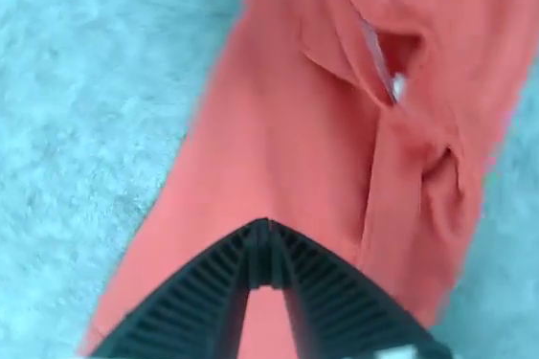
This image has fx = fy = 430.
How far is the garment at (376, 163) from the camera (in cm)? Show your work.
Actual span ≈ 13.9 cm
Endpoints: (209, 82), (478, 213)
Apparent span = √((478 - 209)² + (213 - 82)²) = 299 px
Distance = focal length · actual span / apparent span = 430 · 13.9 / 299 = 20.0 cm
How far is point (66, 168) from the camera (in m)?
0.22
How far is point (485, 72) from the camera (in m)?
0.19
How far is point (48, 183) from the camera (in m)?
0.23
